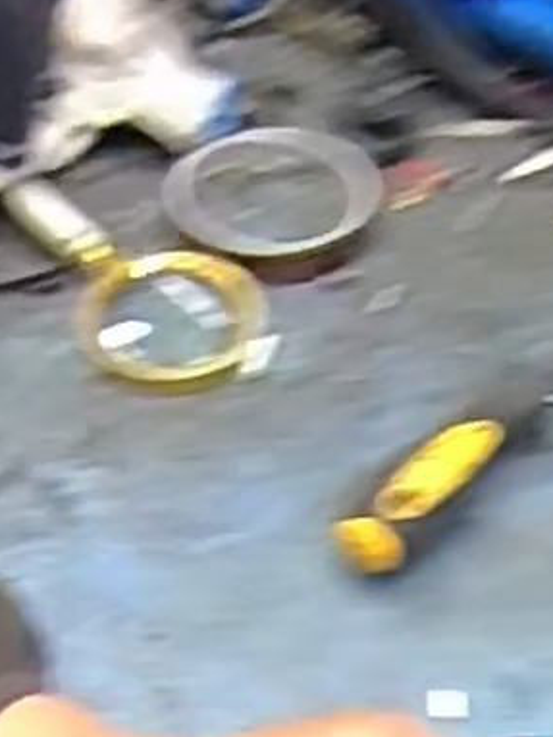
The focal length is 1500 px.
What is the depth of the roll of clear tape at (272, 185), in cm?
65.8
